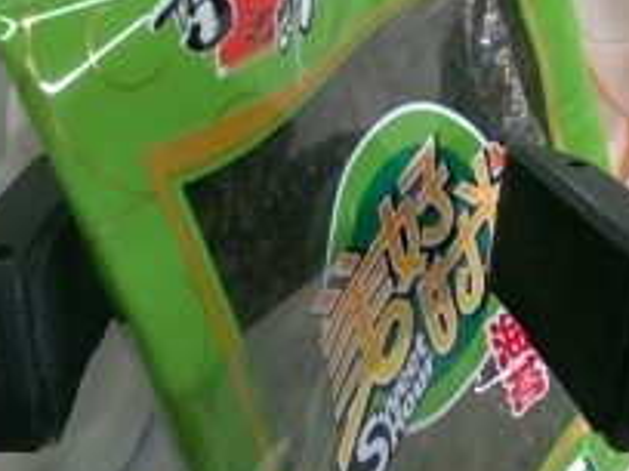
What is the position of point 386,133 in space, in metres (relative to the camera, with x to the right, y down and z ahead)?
(0.010, -0.014, 0.093)

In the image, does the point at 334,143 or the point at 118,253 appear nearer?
the point at 118,253

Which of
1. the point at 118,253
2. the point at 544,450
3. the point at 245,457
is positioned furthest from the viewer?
the point at 544,450

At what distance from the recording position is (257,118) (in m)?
0.073

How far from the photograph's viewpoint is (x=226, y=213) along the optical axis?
0.072 meters

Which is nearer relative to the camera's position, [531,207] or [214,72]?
[214,72]

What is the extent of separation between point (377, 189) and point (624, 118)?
114mm

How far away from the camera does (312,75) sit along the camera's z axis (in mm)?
79

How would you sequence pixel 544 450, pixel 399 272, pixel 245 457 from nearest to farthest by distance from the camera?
pixel 245 457 → pixel 399 272 → pixel 544 450

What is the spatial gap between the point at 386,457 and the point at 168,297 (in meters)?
0.050

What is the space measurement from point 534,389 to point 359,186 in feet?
0.196

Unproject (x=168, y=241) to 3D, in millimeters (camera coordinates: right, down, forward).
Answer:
(-15, 1, 67)

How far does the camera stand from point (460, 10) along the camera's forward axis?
10.1cm

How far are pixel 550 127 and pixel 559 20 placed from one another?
19 mm

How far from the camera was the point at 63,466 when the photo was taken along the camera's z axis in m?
0.106

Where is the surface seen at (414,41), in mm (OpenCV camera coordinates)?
(14, -27, 94)

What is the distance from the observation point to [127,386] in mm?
105

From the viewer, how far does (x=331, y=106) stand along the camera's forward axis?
8.3cm

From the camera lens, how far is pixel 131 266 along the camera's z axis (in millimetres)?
61

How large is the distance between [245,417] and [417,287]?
1.44 inches

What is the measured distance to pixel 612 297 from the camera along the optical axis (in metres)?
0.078

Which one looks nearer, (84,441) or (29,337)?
(29,337)
